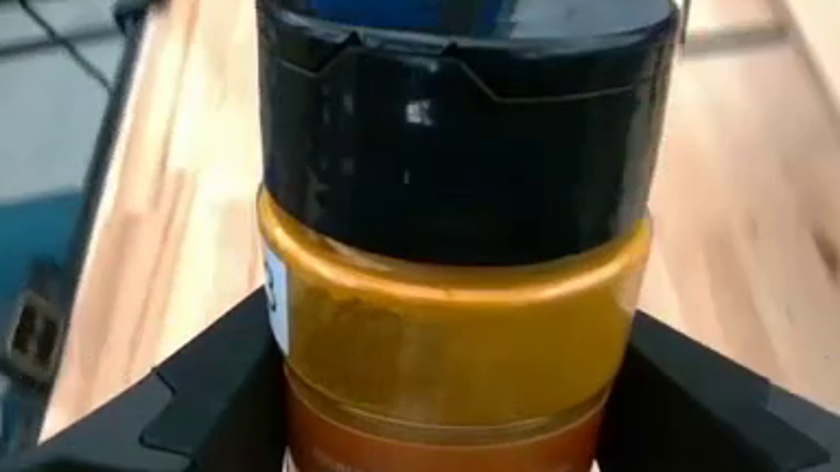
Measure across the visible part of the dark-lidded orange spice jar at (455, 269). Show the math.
Physical size ≈ 3.8 cm
Endpoints: (267, 269), (642, 269)
Size in pixels = 642 − 267 = 375 px
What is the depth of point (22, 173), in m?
1.704
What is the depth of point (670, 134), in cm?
49.2
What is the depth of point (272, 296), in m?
0.080
